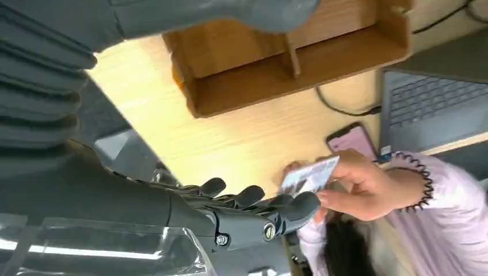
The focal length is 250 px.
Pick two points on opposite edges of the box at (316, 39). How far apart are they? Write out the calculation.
Physical size: about 19.8 cm
Edges: (178, 77), (407, 15)
Size in pixels = sqrt((407 - 178)^2 + (77 - 15)^2) = 237 px
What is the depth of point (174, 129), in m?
0.414
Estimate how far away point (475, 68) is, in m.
0.227
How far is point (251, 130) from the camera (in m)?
0.441
